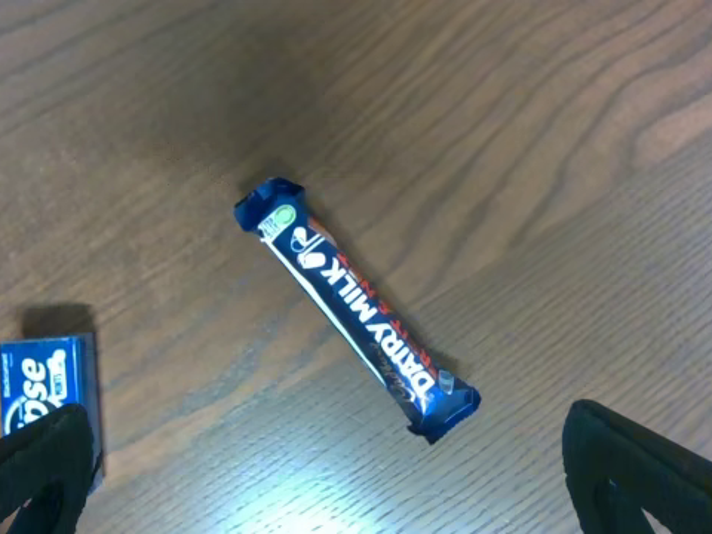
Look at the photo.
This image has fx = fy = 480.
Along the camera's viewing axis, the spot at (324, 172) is 25.2 cm out.
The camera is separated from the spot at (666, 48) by 26.7 cm.
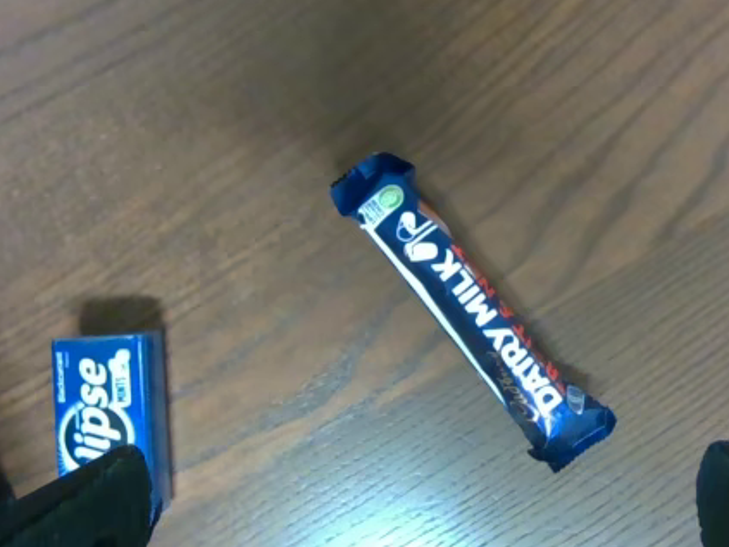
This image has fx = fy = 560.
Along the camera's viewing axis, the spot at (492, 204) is 24.2 cm out.
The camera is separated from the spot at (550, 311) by 23.7 cm.
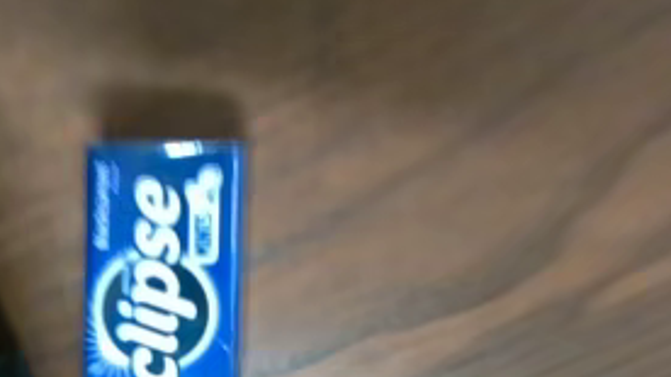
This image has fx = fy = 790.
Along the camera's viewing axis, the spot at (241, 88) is 21.1 cm out.
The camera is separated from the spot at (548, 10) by 21.8 cm.
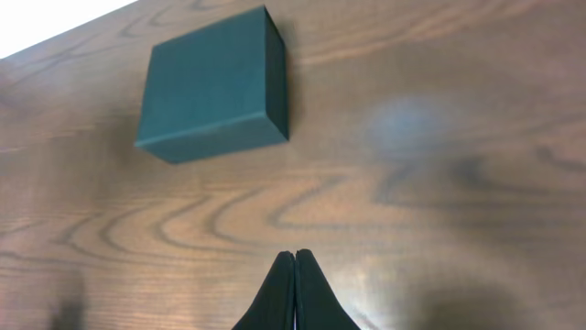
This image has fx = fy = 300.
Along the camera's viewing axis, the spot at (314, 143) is 40.6 cm out.
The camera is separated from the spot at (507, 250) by 28.9 cm.
